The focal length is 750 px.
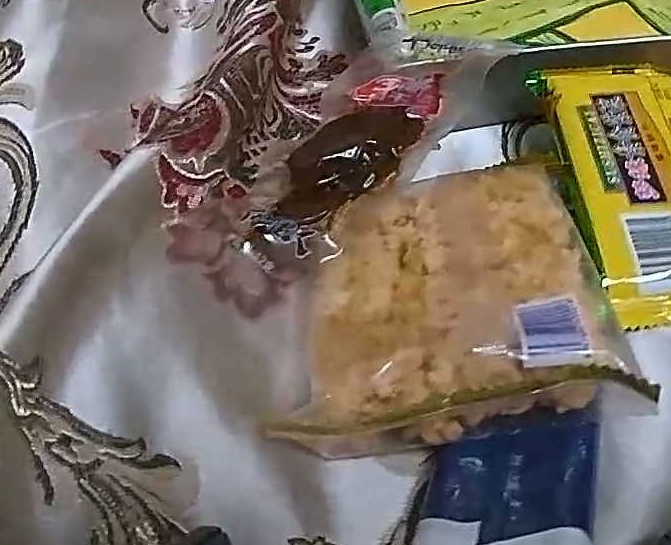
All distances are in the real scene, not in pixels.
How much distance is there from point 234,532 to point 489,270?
3.59 inches

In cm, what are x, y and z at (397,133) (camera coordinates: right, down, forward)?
(1.8, -4.3, 22.4)

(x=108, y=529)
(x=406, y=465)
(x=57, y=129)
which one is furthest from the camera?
(x=57, y=129)

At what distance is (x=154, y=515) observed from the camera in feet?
0.49

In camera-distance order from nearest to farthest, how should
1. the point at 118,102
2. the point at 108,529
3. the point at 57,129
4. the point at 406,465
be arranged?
the point at 108,529 < the point at 406,465 < the point at 57,129 < the point at 118,102

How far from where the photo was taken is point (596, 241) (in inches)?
7.72

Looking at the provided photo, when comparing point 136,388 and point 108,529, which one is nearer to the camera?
point 108,529

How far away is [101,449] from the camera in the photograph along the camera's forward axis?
0.514 ft

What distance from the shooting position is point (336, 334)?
183mm

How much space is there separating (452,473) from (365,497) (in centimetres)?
2.1

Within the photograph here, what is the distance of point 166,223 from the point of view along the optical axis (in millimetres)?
206

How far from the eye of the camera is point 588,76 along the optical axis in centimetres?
24.6

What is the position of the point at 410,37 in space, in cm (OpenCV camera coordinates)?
(2.6, -8.8, 26.7)

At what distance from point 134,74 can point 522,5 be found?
0.591ft

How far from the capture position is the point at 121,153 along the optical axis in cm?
24.2

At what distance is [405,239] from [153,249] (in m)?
0.07

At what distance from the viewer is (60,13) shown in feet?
0.89

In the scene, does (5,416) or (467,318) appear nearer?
(5,416)

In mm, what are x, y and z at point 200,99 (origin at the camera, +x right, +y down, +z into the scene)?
(-43, -55, 228)

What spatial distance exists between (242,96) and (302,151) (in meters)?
0.03

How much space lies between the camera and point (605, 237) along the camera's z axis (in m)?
0.20

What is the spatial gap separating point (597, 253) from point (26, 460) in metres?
0.15

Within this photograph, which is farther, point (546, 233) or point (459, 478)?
point (546, 233)
